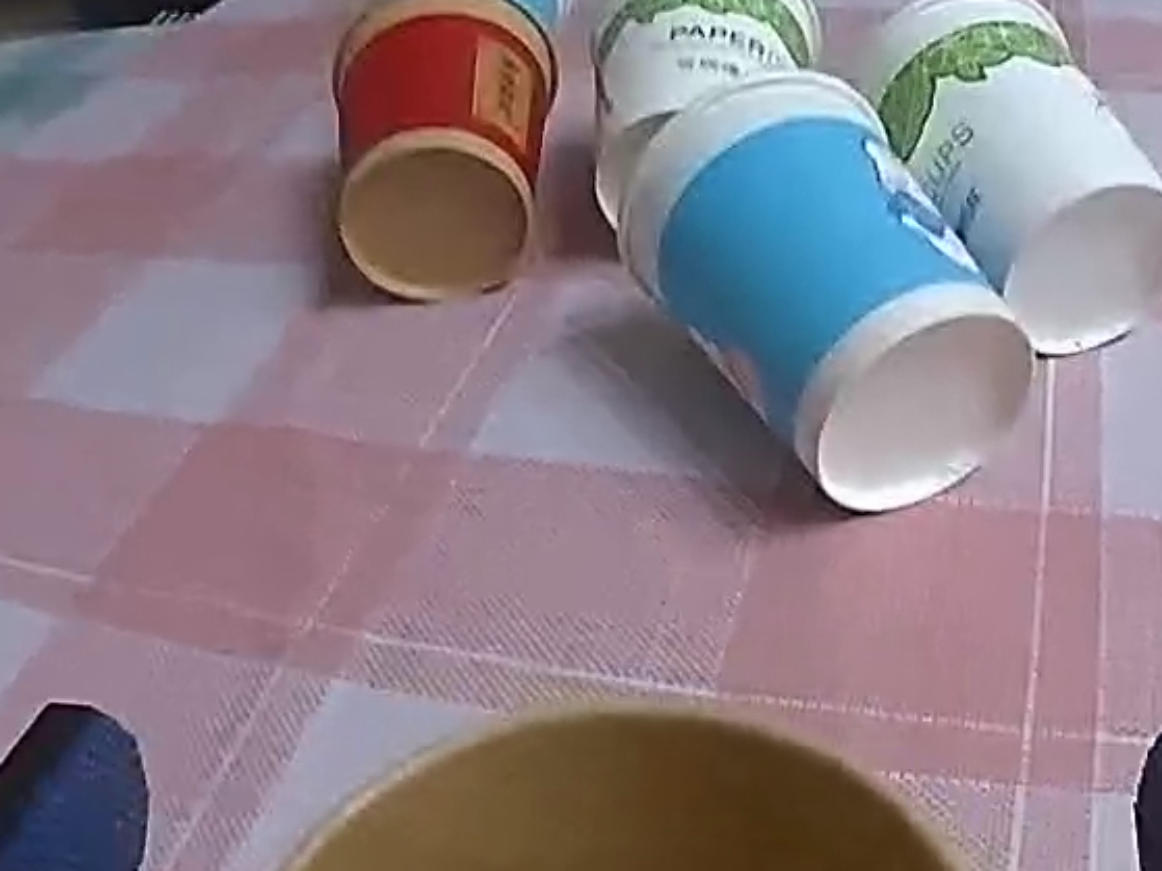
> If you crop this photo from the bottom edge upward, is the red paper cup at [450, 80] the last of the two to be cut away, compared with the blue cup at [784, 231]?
Yes
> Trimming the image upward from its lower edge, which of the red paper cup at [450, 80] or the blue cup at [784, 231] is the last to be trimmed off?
The red paper cup
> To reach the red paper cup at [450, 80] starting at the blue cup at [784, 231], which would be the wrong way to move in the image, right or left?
Right
